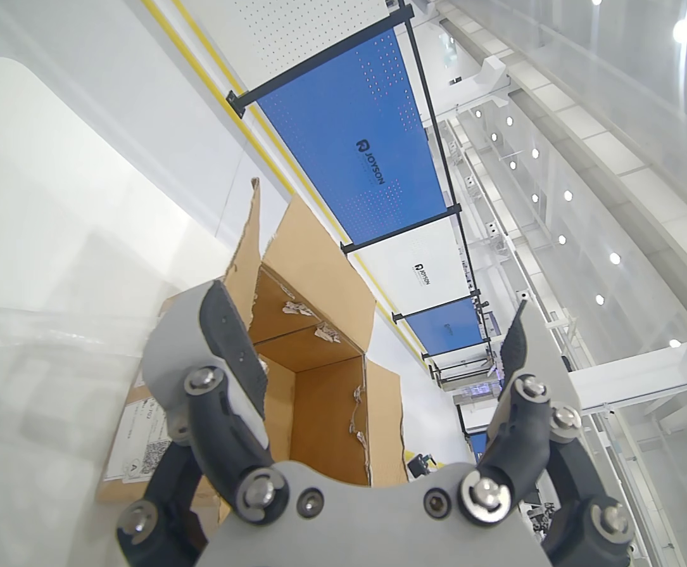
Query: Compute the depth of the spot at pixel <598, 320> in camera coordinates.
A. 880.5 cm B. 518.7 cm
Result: B
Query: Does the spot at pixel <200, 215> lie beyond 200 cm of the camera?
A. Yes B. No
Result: B
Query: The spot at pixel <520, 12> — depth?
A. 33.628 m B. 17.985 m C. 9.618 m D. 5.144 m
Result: D
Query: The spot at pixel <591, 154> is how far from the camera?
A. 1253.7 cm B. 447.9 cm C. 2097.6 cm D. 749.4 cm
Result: B
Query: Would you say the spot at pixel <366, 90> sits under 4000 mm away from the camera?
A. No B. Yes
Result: B
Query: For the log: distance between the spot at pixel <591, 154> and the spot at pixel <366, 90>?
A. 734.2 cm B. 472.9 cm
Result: B
